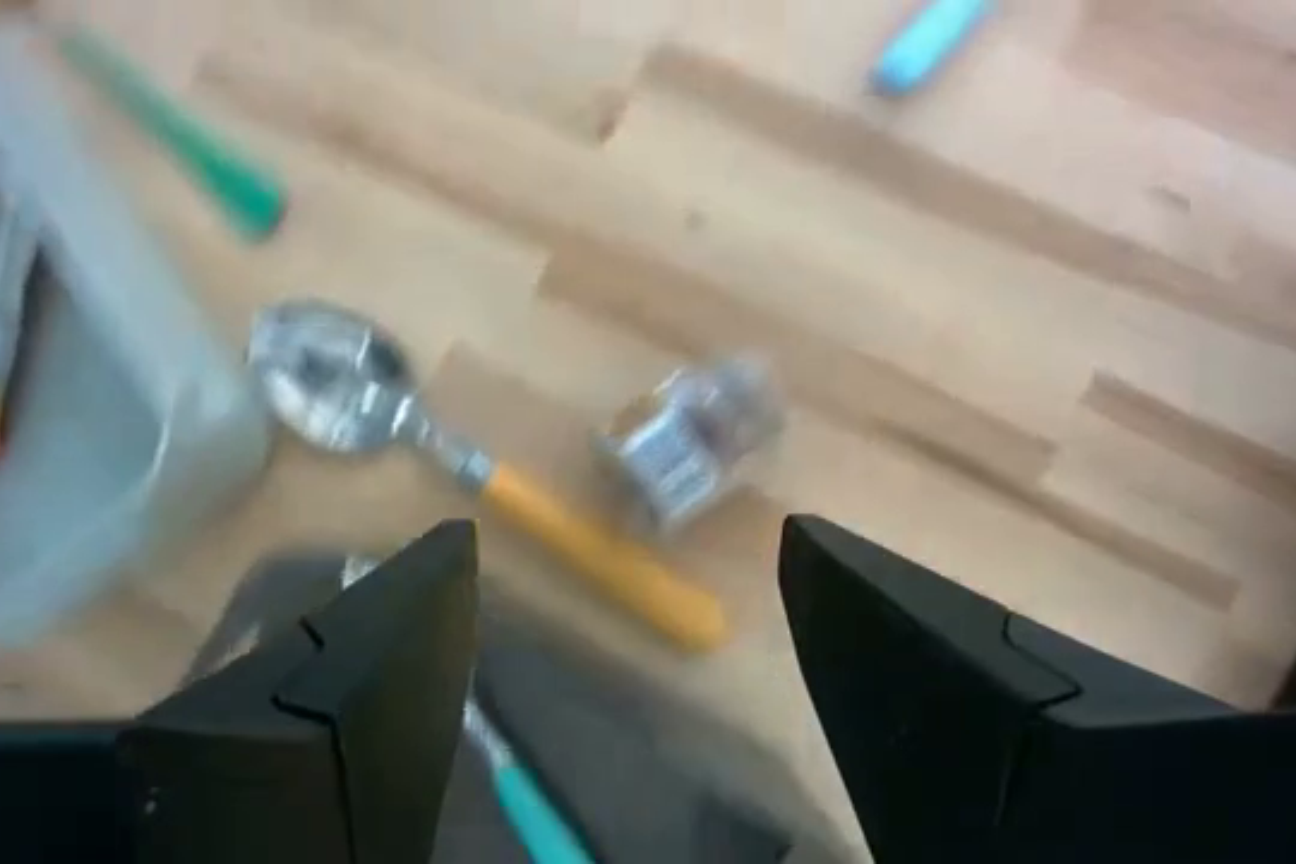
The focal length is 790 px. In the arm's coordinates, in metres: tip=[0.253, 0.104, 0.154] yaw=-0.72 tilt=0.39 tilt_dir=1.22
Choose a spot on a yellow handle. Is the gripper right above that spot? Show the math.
Yellow handle: at (601, 555)
Spot straight below the gripper: (669, 490)
Offset right in the image ≈ -0.024 m
Offset up in the image ≈ -0.025 m
Image right, in the arm's axes = (cos(yaw), sin(yaw)) = (cos(-0.72), sin(-0.72)) = (0.752, -0.659)
Image up, in the arm's axes = (-sin(yaw), cos(yaw)) = (0.659, 0.752)
Move = offset right × image right + offset up × image up = -0.024 × (0.752, -0.659) + (-0.025) × (0.659, 0.752) = (-0.035, -0.003) m
New position = tip + move = (0.253, 0.104) + (-0.035, -0.003) = (0.218, 0.101) m
Distance to move = √((-0.035)² + (-0.003)²) = 0.035 m
Lined up (within 0.02 m)? 0.035 ≥ 0.02, so no
